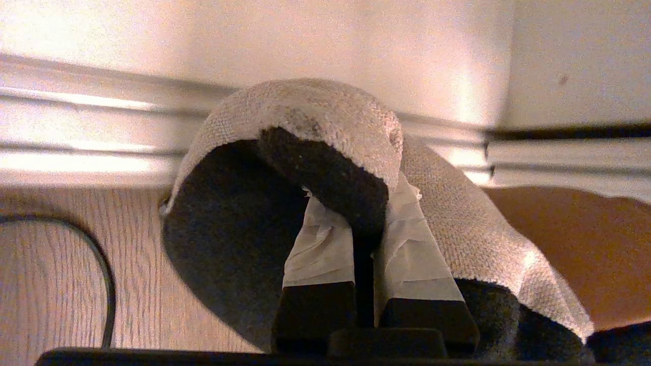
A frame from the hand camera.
Query: Has pixel [573, 179] got more than 91 centimeters of space between it and the camera? Answer yes or no.
Result: No
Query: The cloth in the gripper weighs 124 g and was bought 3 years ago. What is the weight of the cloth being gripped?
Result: 124 g
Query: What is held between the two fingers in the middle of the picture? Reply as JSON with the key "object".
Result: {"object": "fabric"}
Query: Any idea how far the point located at [76, 127] is from pixel [63, 168]? Use a full sentence.
Result: Pixel [63, 168] lies at a distance from the point located at [76, 127] of about 4.6 centimeters.
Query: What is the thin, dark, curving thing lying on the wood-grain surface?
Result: A cable
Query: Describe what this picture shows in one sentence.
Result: A gripper with tape-wrapped fingers is holding a bunched-up piece of fabric, dark on one side and light on the other, above a wood-grain floor beside a white wall.
Query: please estimate depth for the point located at [76, 127]
Use a full sentence.
Result: The distance between the lens and the point located at [76, 127] is 35.8 centimeters.
Query: camera to pixel [538, 41] distance pls
Use a full sentence.
Result: Measured from the camera, pixel [538, 41] is 52.0 centimeters away.
